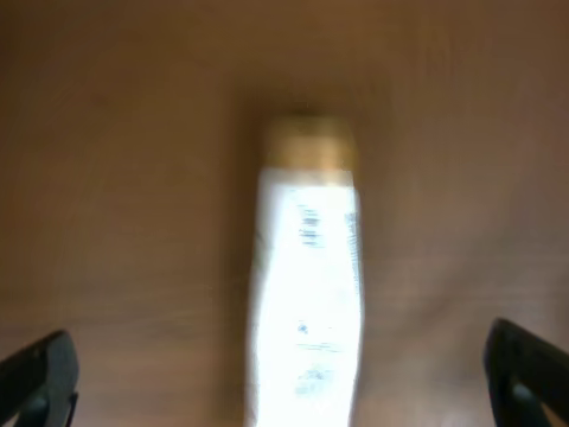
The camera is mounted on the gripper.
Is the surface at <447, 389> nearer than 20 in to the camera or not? yes
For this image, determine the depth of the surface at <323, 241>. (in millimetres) About 210 mm.
